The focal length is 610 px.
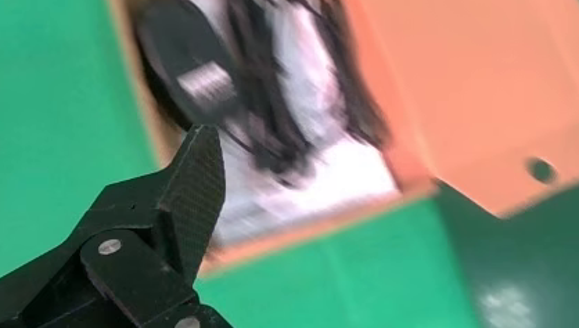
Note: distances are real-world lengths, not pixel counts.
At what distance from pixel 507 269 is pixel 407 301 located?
10.3 centimetres

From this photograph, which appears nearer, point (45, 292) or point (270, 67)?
point (45, 292)

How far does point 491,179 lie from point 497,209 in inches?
0.97

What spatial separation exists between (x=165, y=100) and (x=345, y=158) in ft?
0.468

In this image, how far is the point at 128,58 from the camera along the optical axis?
453 mm

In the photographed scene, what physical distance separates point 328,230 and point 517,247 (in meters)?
0.191

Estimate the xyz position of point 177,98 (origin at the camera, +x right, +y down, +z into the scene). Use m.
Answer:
(-0.077, -0.047, 0.440)

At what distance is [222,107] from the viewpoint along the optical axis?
17.64 inches

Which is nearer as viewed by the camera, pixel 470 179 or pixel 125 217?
pixel 125 217

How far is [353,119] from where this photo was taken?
1.605ft

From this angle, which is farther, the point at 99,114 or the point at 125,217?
the point at 99,114

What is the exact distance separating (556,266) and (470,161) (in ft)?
0.464

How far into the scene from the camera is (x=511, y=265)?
50.8 cm

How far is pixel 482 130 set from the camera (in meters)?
0.480

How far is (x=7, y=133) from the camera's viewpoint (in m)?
0.416

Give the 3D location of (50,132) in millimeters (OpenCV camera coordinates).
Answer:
(-156, -22, 425)

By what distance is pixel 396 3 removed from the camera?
484 millimetres

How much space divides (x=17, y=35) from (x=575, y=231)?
1.599ft

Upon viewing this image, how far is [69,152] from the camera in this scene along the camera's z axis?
0.424 m

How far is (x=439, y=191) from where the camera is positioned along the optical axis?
0.506 metres

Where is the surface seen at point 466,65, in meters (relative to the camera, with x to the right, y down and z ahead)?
(0.148, -0.082, 0.488)
